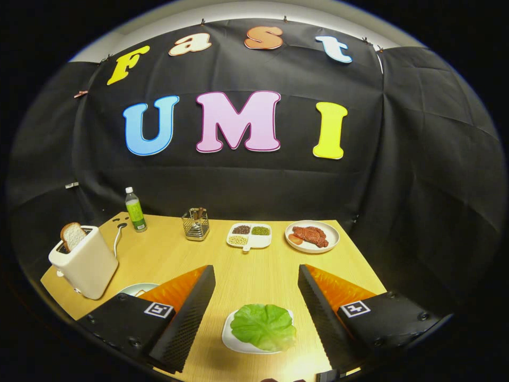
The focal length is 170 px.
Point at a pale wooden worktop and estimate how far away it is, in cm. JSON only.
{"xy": [239, 276], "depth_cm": 43.6}
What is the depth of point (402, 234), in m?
0.633
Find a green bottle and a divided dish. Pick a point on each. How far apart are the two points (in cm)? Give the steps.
Green bottle: at (135, 210), depth ~ 58.5 cm
Divided dish: at (249, 236), depth ~ 61.0 cm
Gap in the image plane ~ 48.9 cm
Depth gap = 61.0 - 58.5 = 2.5 cm
Straight-line distance = sqrt(gap in the image plane**2 + depth gap**2) = sqrt(48.9**2 + 2.5**2) = 49.0 cm
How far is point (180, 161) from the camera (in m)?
0.715
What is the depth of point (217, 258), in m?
0.515
